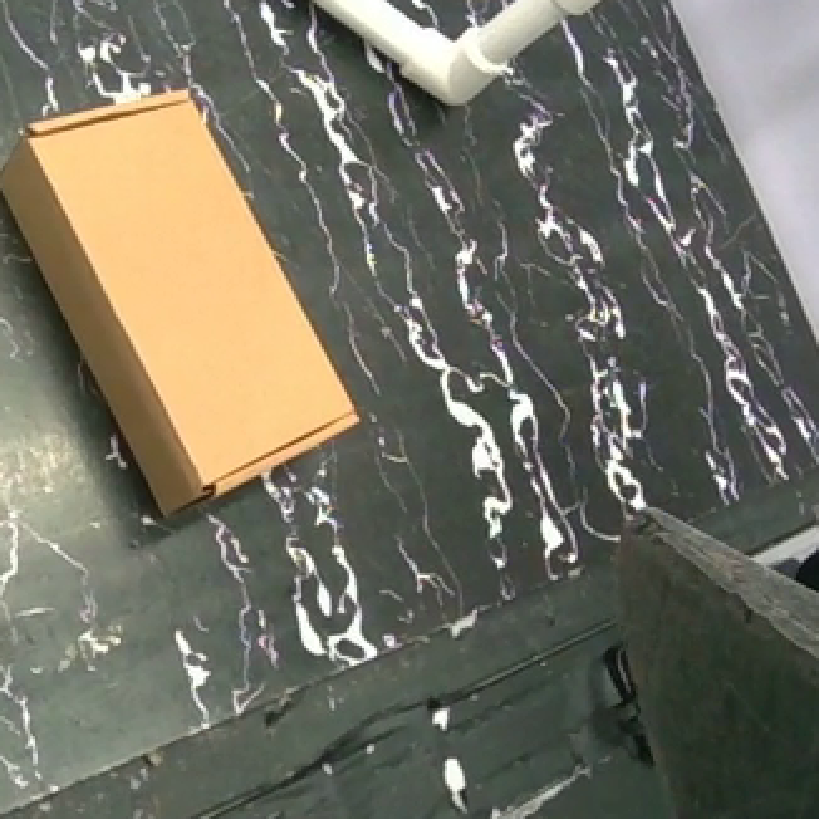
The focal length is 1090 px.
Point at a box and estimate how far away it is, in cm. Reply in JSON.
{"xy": [159, 270], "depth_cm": 48.9}
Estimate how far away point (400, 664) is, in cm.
55.7
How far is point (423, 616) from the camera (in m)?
0.570
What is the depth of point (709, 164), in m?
0.845
